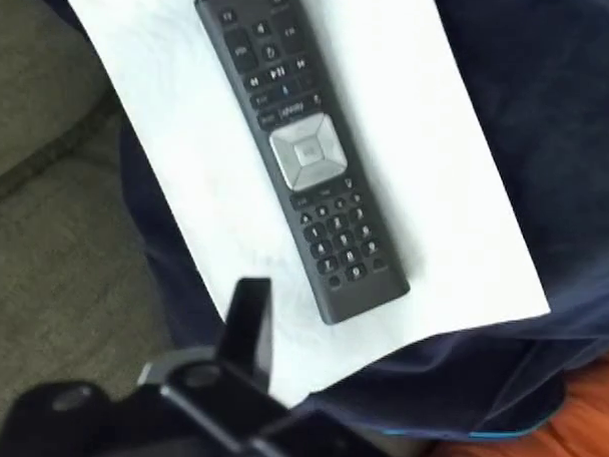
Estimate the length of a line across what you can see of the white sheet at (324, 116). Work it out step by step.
Physical size ≈ 17.0 cm
Endpoints: (161, 188), (454, 60)
Size in pixels = √((454 − 161)² + (188 − 60)²) = 320 px
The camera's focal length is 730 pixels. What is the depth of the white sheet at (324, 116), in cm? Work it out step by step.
Depth = focal length × physical size / size in pixels = 730 × 17.0 / 320 = 38.8 cm
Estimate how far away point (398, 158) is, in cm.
39.8
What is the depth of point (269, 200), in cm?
40.3
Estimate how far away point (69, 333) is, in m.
0.454
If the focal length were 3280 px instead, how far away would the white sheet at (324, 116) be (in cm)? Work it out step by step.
Depth = focal length × physical size / size in pixels = 3280 × 17.0 / 320 = 174.2 cm
